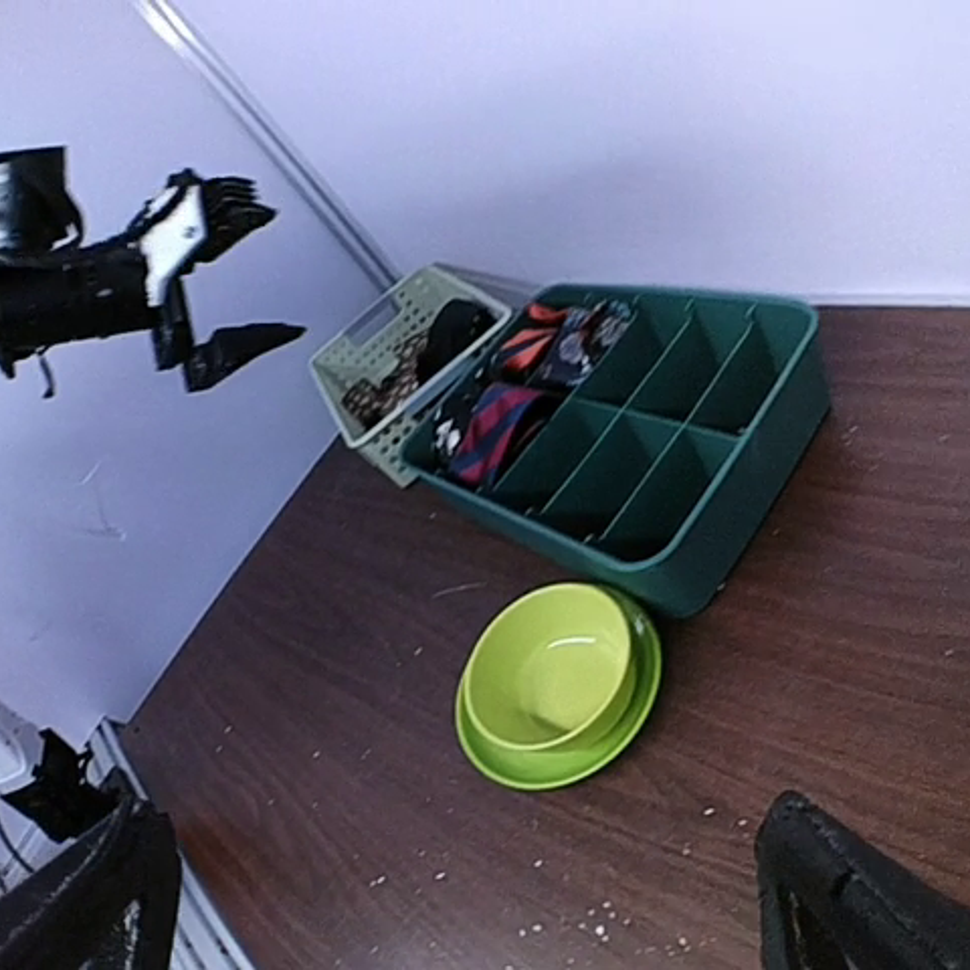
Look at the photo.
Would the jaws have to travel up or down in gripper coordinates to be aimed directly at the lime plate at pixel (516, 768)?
down
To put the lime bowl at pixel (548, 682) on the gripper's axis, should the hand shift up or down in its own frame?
down
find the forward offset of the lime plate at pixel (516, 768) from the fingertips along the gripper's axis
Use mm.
237 mm
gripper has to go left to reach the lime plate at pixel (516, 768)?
no
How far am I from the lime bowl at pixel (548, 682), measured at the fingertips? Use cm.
36.2 cm
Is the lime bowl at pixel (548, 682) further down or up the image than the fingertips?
up
